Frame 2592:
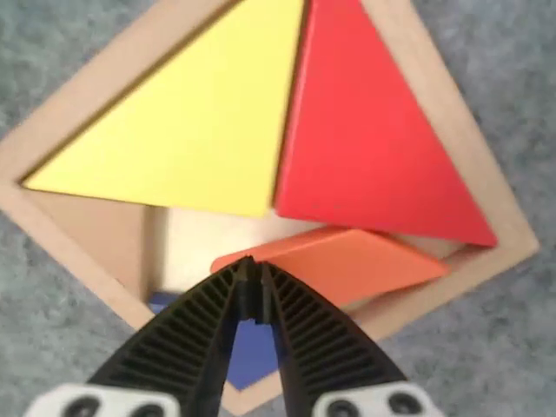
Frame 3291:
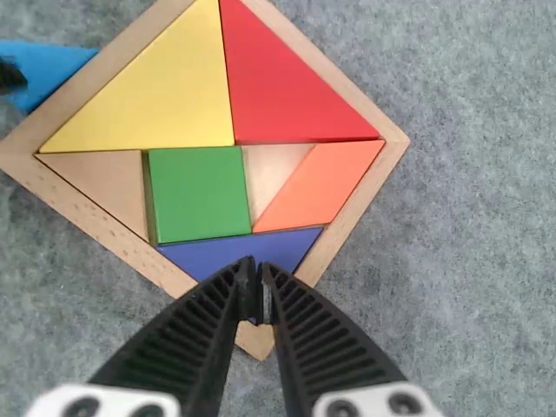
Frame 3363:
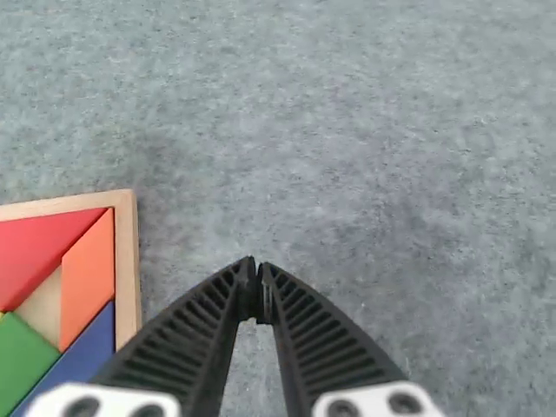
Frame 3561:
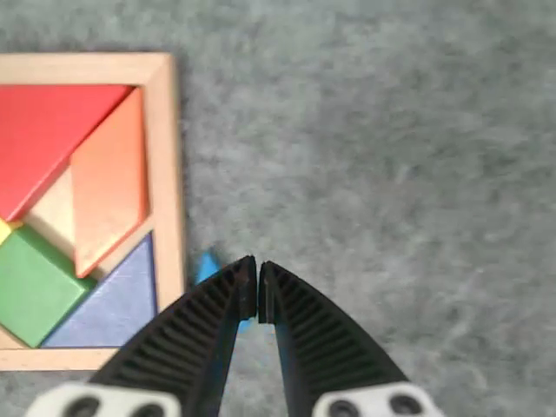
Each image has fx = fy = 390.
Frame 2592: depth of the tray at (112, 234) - 117 mm
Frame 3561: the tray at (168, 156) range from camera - 141 mm
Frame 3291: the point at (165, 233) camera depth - 145 mm
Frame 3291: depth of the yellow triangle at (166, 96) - 153 mm
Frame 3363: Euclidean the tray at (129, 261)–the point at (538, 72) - 310 mm
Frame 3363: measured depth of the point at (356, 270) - 213 mm
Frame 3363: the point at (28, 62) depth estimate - 271 mm
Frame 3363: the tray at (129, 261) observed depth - 202 mm
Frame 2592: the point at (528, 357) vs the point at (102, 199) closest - The point at (102, 199)
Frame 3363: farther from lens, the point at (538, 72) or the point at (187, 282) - The point at (538, 72)
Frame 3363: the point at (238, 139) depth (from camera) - 250 mm
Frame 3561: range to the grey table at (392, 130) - 147 mm
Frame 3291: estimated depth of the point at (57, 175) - 137 mm
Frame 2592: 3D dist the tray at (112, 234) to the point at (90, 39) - 54 mm
